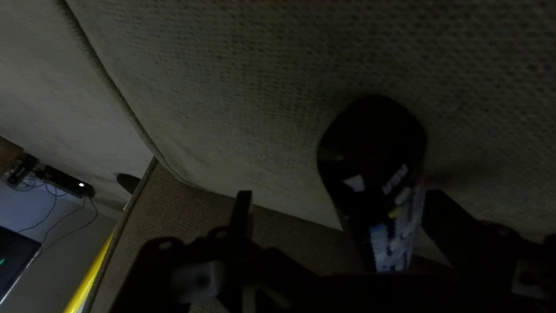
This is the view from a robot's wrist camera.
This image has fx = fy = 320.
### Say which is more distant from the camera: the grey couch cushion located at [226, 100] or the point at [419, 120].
That's the grey couch cushion located at [226, 100].

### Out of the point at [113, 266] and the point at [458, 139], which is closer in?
Should be the point at [458, 139].

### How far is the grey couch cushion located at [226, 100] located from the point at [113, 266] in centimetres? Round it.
Close to 29 centimetres.

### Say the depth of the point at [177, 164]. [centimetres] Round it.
31 centimetres or so.

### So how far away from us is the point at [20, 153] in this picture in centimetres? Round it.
Its depth is about 231 centimetres.

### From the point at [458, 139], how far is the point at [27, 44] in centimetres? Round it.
It's about 135 centimetres.

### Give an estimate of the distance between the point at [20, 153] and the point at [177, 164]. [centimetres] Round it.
They're about 269 centimetres apart.

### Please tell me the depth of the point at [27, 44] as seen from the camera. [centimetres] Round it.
About 106 centimetres from the camera.

